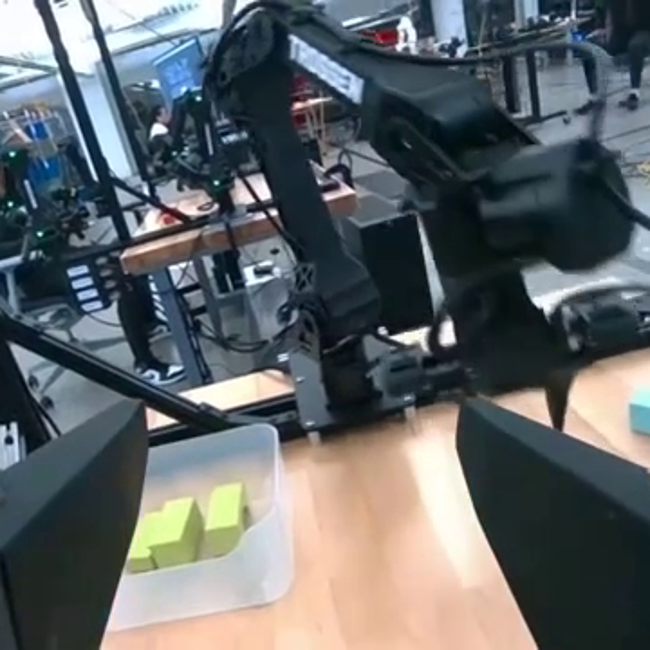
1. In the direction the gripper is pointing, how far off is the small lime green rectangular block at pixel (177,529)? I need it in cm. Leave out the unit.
30.6
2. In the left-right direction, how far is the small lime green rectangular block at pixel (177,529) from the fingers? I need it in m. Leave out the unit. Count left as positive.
+0.081
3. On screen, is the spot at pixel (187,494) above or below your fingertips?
below
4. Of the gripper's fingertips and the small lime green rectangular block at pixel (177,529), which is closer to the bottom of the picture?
the small lime green rectangular block at pixel (177,529)
